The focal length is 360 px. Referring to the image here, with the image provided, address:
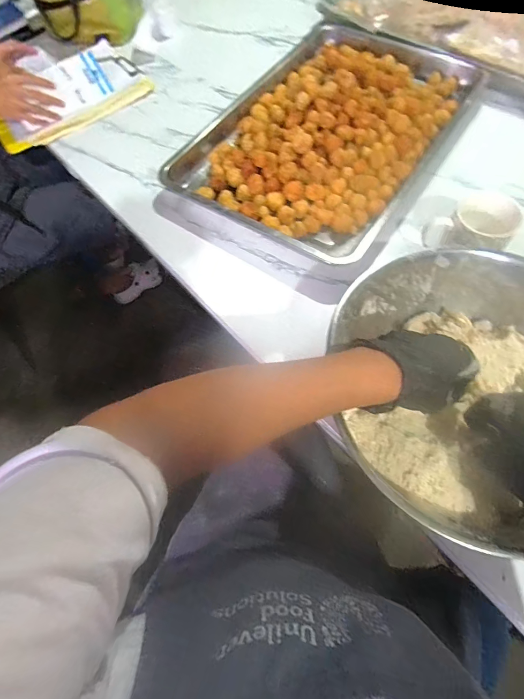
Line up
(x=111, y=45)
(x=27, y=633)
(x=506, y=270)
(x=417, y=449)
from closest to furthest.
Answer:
(x=27, y=633) → (x=417, y=449) → (x=506, y=270) → (x=111, y=45)

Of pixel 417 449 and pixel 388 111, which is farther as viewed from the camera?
pixel 388 111

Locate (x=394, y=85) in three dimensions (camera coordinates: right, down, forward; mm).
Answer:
(259, -518, 701)

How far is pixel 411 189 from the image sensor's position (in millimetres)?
589

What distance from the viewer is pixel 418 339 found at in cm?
35.5

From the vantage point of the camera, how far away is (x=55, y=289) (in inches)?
46.58

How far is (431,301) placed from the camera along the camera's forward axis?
47.6cm

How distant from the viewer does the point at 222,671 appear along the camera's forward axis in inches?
6.85

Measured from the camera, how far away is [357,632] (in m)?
0.194

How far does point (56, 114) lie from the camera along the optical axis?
2.553 feet

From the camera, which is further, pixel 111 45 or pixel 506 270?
pixel 111 45

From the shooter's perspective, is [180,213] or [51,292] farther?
[51,292]

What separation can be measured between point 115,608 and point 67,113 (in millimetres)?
954

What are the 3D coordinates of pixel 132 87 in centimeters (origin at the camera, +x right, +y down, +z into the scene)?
(-29.6, -59.7, 81.5)

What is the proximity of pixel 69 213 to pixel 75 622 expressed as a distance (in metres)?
1.113

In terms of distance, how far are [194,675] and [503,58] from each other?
3.277 ft

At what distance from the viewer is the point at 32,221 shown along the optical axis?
951 millimetres

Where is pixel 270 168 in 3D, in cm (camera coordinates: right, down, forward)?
(1.4, -30.4, 59.8)

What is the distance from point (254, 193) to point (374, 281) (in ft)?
0.983

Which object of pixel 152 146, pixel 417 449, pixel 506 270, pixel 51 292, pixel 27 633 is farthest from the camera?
pixel 51 292

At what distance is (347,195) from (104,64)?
0.677m

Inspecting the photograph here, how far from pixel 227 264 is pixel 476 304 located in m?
0.369

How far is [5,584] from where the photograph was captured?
0.141 m
